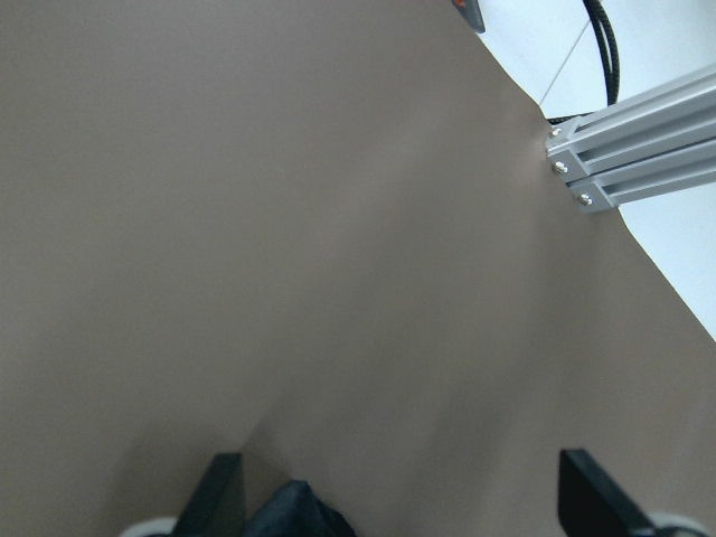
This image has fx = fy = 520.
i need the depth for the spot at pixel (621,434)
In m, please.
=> 0.361 metres
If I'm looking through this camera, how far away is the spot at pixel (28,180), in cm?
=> 20.5 centimetres
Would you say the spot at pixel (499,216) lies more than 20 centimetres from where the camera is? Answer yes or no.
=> yes
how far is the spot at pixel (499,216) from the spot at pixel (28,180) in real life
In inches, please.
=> 9.8 inches
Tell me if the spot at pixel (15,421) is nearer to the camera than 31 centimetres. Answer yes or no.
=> yes
